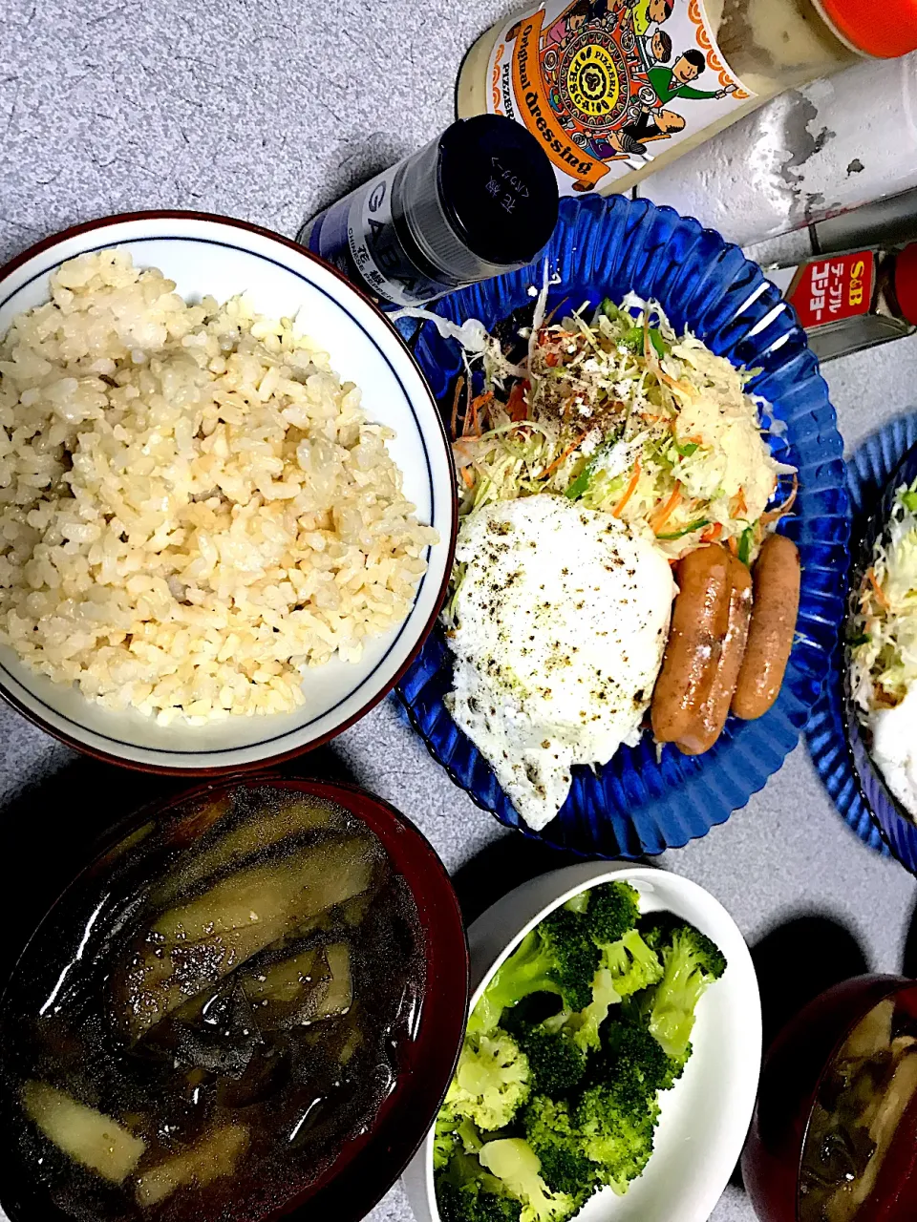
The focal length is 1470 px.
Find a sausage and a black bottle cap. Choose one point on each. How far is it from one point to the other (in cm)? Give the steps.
Sausage: pixel (693, 642), depth ≈ 48.6 cm
Black bottle cap: pixel (497, 188), depth ≈ 40.9 cm
Offset in the image plane ≈ 14.4 cm
Depth offset = 48.6 - 40.9 = 7.7 cm
Straight-line distance = sqrt(offset in the image plane^2 + depth offset^2) = sqrt(14.4^2 + 7.7^2) = 16.3 cm
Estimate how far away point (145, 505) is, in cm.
37.8
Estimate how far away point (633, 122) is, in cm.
44.6
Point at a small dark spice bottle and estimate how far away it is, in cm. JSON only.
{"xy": [443, 215], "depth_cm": 41.0}
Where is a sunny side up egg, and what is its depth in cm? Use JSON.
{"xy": [554, 642], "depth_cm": 47.4}
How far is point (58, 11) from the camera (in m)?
0.424
